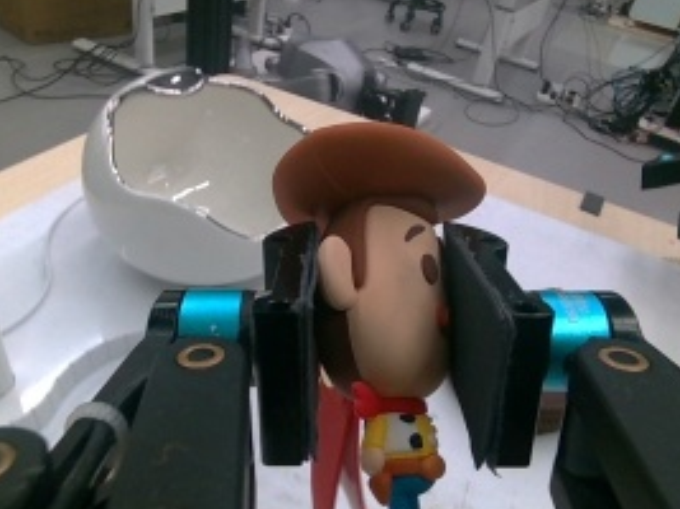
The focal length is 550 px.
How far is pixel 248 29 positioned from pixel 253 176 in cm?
263.4

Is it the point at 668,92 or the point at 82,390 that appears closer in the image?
the point at 82,390

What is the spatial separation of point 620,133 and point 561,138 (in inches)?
14.43

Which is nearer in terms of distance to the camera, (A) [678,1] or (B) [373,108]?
(B) [373,108]

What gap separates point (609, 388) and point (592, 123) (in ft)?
9.378

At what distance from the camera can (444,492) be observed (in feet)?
0.879

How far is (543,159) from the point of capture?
7.254 feet

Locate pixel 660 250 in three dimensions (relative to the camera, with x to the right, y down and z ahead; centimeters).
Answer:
(30.5, -0.4, 52.8)

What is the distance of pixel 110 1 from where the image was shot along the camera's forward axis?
7.870 ft

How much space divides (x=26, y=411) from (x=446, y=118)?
2294 millimetres

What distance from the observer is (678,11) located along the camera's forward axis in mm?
4320

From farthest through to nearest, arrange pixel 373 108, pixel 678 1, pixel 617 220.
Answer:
pixel 678 1 → pixel 373 108 → pixel 617 220

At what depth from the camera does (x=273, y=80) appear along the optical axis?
6.668 feet

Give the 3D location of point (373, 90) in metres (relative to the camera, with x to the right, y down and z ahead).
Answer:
(0.116, -0.580, 1.967)

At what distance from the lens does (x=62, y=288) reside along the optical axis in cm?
31.0

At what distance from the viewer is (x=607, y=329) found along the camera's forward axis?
0.257 feet

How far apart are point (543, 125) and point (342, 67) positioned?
3.580 ft

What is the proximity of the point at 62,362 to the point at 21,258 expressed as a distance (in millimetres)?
91

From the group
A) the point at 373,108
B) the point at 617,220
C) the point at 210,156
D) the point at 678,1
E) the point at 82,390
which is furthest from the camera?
the point at 678,1

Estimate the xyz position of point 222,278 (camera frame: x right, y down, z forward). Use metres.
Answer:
(-0.065, 0.014, 0.307)

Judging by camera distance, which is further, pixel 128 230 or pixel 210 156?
pixel 210 156

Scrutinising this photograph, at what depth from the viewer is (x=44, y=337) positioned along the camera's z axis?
281mm

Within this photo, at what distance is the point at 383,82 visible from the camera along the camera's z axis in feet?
6.814
